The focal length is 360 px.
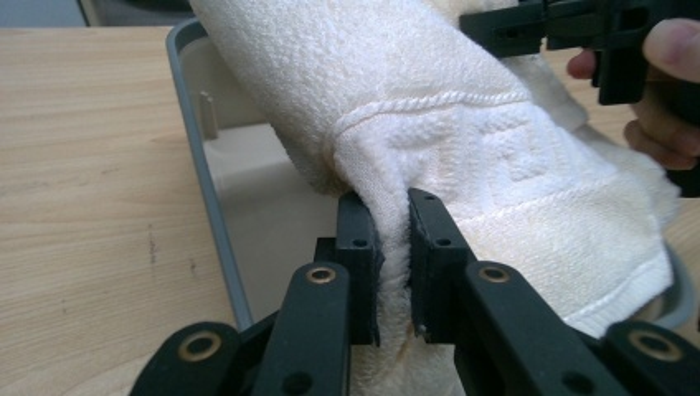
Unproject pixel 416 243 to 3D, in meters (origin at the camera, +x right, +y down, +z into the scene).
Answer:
(0.016, 0.011, 0.088)

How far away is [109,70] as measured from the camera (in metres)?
0.318

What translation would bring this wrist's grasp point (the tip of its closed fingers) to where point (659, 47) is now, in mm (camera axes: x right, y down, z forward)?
(110, -66, 25)

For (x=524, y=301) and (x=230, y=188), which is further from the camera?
(x=230, y=188)

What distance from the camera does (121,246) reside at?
213mm

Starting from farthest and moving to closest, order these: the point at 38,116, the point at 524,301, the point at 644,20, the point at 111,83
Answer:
the point at 111,83, the point at 38,116, the point at 644,20, the point at 524,301

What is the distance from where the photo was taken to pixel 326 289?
0.067 m

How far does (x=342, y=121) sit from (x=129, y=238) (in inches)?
7.17

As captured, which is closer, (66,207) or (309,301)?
(309,301)

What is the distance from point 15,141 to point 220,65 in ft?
0.498

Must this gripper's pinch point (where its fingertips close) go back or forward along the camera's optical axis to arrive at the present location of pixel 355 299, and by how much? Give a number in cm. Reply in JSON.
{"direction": "back", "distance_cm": 3.5}

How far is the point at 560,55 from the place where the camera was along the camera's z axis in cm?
53.3

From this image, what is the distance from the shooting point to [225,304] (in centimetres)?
20.2

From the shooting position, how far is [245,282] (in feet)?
0.692

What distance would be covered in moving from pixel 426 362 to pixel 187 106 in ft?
0.502

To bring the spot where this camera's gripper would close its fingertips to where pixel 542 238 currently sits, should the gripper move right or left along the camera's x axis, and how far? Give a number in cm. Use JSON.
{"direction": "right", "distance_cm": 5.3}

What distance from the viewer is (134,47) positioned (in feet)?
1.139

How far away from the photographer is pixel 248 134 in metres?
0.290

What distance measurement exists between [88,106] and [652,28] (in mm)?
357

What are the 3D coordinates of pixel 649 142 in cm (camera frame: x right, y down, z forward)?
(15.5, -2.9, 18.4)

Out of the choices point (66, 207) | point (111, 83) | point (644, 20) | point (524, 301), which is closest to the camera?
point (524, 301)

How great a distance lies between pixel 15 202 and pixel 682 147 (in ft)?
1.214

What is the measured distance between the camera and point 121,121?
0.279 meters

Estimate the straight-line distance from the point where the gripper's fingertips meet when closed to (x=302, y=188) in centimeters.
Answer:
16.0

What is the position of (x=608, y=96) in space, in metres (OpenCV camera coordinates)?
(0.125, -0.049, 0.172)

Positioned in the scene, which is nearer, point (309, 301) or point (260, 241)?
point (309, 301)

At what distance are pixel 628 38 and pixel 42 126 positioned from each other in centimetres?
35.8
